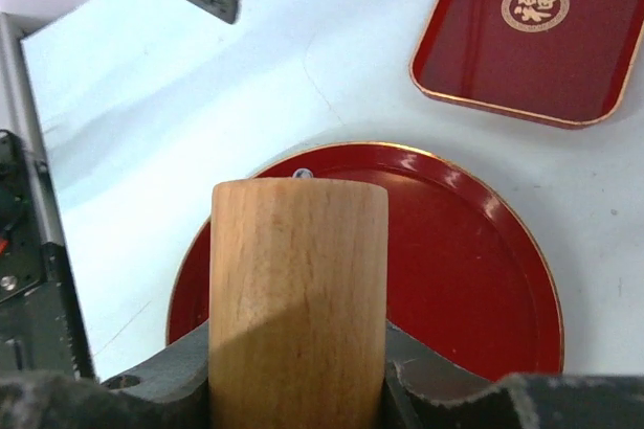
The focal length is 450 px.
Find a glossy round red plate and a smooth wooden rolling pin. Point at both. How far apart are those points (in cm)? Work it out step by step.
Glossy round red plate: pixel (472, 295), depth ~ 34.5 cm
Smooth wooden rolling pin: pixel (300, 229), depth ~ 7.4 cm
Gap in the image plane ~ 13.9 cm
Depth gap = 34.5 - 7.4 = 27.1 cm
Total distance = sqrt(gap in the image plane**2 + depth gap**2) = sqrt(13.9**2 + 27.1**2) = 30.5 cm
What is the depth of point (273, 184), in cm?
7.6
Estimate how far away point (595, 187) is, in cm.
34.7
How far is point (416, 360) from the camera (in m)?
0.087
